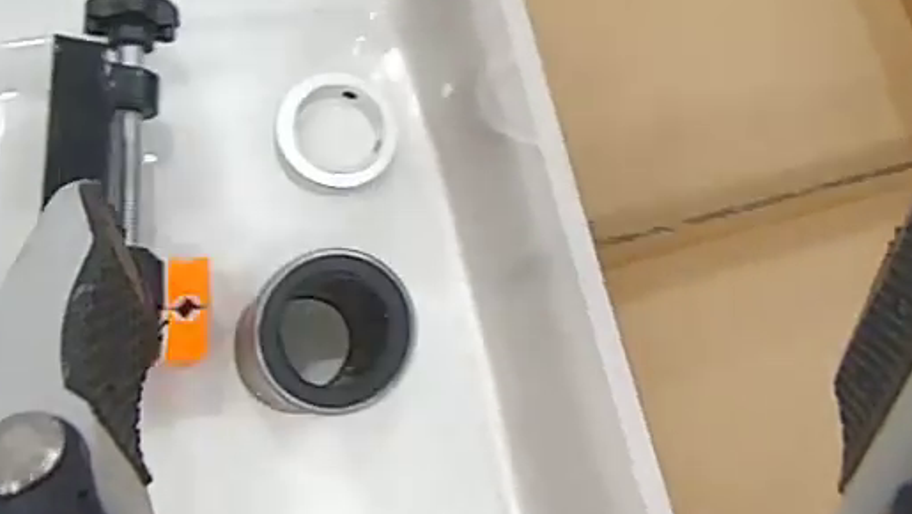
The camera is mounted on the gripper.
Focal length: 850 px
Can the hand, opened 3.5 centimeters, get around the black cylindrical bearing?
no
Depth of the black cylindrical bearing from the viewer in cm? Leave out the unit.
30.6
